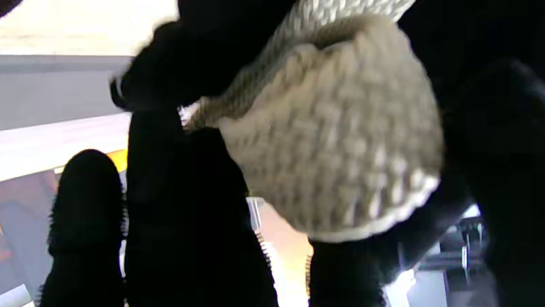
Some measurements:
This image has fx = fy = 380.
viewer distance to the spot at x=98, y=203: 10.0 centimetres
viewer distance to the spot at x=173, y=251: 8.7 centimetres
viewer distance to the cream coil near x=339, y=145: 8.3 centimetres
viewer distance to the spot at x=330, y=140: 8.3 centimetres
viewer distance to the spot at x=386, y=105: 8.0 centimetres
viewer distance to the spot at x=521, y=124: 7.3 centimetres
